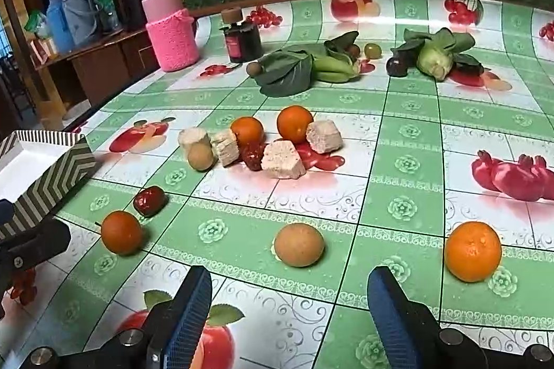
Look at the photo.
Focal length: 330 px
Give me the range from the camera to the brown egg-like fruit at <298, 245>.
approx. 18.0 centimeters
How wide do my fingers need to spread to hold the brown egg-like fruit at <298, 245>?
approx. 2.9 centimeters
